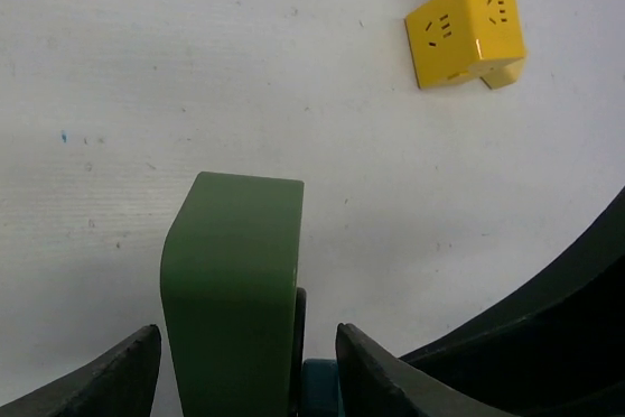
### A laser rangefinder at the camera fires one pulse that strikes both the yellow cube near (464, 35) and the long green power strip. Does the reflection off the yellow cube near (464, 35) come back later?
Yes

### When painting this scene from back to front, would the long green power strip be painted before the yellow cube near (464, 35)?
No

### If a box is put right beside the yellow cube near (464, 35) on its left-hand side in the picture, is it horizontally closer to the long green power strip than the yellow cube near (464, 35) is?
Yes

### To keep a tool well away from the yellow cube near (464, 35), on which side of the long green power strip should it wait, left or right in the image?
Left

